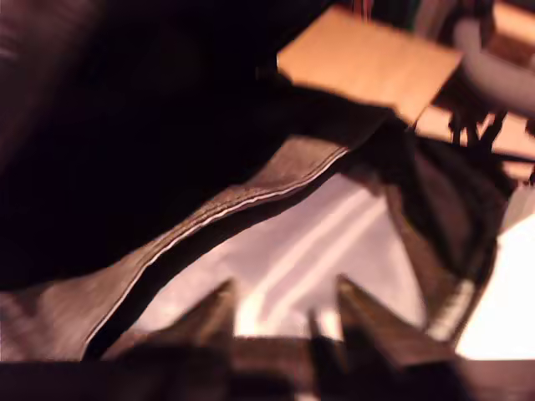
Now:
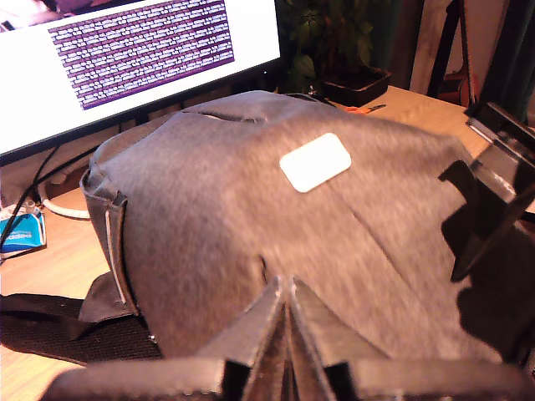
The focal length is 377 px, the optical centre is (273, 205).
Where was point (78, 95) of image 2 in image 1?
out of view
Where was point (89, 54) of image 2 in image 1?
out of view
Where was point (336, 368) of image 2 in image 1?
on the gripper
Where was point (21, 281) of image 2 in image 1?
out of view
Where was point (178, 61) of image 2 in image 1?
out of view
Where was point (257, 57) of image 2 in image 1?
out of view
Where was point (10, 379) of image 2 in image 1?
out of view
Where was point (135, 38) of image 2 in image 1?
out of view
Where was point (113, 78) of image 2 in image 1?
out of view
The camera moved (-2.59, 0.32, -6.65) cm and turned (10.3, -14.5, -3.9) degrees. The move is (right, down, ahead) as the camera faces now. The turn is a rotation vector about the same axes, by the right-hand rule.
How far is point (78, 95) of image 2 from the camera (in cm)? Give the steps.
Same point in image 1: out of view, so can't triangulate
Depth by eye ≈ 54.3 cm
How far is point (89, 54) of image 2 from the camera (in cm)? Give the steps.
Same point in image 1: out of view, so can't triangulate
Depth by eye ≈ 52.8 cm
